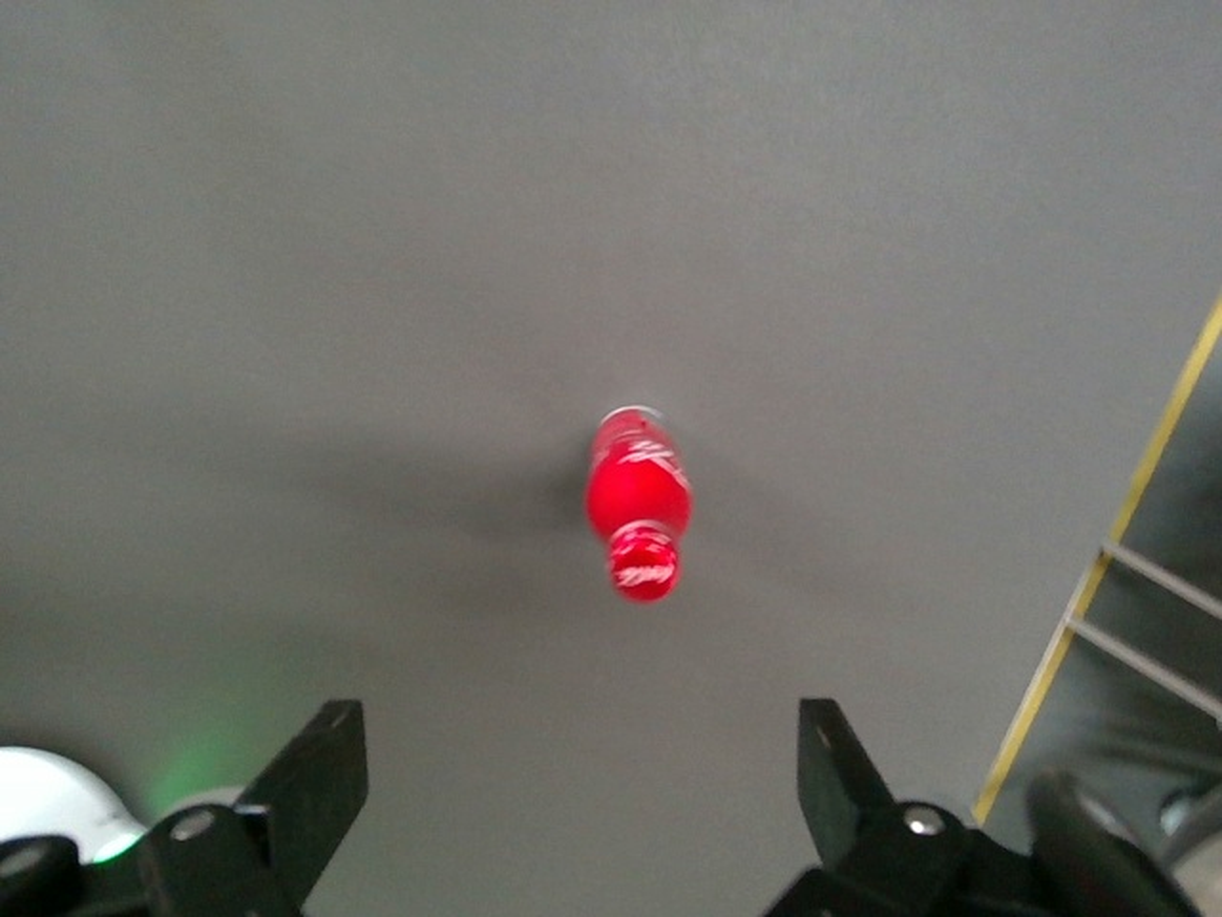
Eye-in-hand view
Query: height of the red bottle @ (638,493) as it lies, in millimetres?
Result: As it sits, the red bottle @ (638,493) is 160 mm tall.
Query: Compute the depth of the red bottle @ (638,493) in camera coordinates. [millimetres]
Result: The picture puts the red bottle @ (638,493) at a depth of 335 mm.
